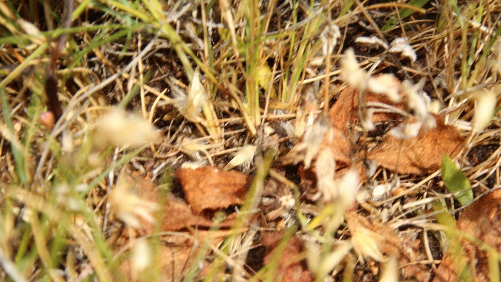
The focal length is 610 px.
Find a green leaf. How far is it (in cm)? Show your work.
Pixel: (456, 181)
Endpoints: (442, 158), (469, 204)
Apparent size = sqrt((469 - 442)^2 + (204 - 158)^2) = 53 px
Physical size ≈ 1.9 cm
Distance = focal length * physical size / apparent size = 610 * 1.9 / 53 = 21.9 cm
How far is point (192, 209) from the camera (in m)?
0.213
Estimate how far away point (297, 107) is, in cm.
23.1
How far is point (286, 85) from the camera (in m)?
0.232
